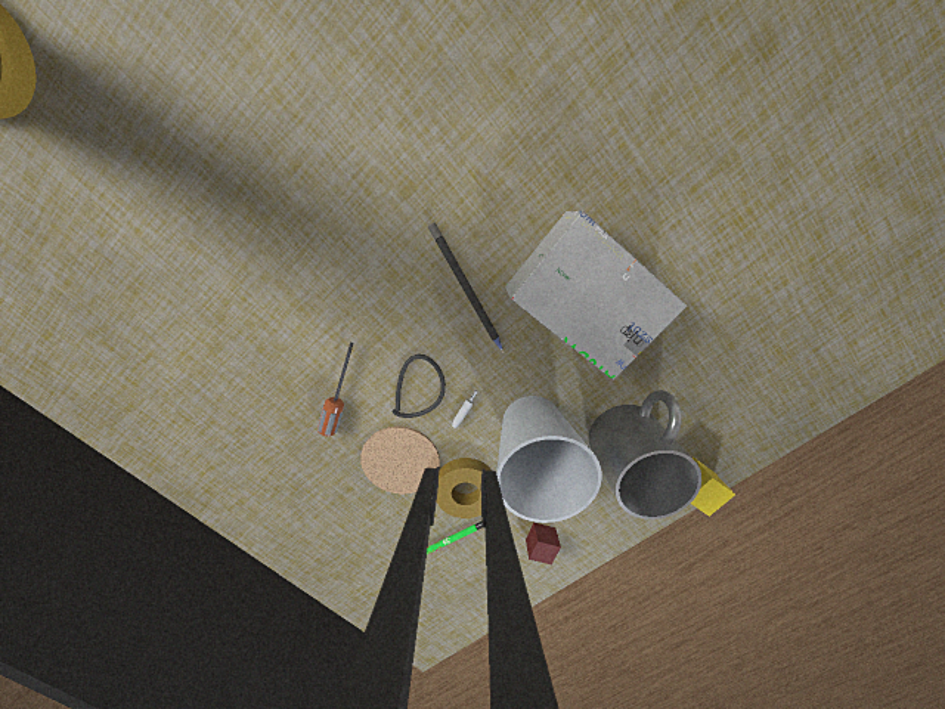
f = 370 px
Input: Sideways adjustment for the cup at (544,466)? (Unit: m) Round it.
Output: Right: 0.08m.
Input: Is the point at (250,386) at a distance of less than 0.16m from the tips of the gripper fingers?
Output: Nope.
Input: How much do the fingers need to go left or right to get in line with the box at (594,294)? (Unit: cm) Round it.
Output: Right: 10cm.
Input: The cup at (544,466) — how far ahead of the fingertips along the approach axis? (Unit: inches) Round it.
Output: ~9in.
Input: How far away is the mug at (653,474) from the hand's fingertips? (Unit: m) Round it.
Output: ~0.34m.
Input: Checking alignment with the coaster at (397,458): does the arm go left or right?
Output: Left.
